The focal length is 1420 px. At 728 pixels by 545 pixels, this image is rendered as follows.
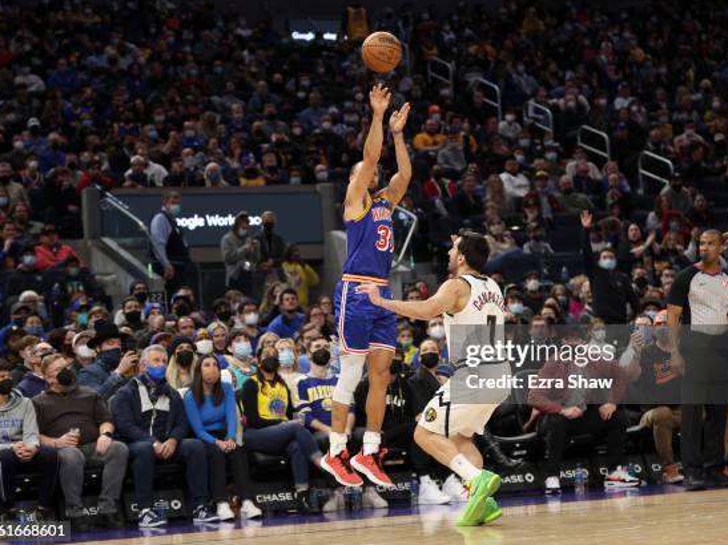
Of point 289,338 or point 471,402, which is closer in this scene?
point 471,402

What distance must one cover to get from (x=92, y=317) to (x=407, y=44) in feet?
48.9

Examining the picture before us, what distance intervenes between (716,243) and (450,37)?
54.8 ft

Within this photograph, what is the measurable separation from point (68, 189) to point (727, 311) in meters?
9.90

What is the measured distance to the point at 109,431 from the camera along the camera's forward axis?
42.0 ft

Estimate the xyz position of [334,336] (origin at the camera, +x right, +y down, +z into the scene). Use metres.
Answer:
(-0.33, 0.72, 15.91)

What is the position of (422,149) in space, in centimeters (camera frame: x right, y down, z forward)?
(98, -206, 2376)

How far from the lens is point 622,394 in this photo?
1448 centimetres

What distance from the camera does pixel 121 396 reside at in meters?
13.1

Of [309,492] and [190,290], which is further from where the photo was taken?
[190,290]

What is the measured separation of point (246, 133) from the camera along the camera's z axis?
2338 cm

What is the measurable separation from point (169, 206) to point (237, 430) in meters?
6.72

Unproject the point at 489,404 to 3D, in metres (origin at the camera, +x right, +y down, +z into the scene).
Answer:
(0.94, 1.00, 10.73)

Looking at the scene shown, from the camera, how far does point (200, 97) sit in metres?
24.1

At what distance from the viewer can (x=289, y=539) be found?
1061 cm

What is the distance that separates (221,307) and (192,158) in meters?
5.52

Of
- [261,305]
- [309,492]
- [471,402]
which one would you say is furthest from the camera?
[261,305]

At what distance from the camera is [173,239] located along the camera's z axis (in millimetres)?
18898

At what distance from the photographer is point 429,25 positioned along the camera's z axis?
2894 centimetres

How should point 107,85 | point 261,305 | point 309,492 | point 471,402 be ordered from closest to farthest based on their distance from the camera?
point 471,402 → point 309,492 → point 261,305 → point 107,85

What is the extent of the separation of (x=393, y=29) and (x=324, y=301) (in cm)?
1350

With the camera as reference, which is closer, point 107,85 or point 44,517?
point 44,517

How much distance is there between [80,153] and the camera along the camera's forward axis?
21382 mm
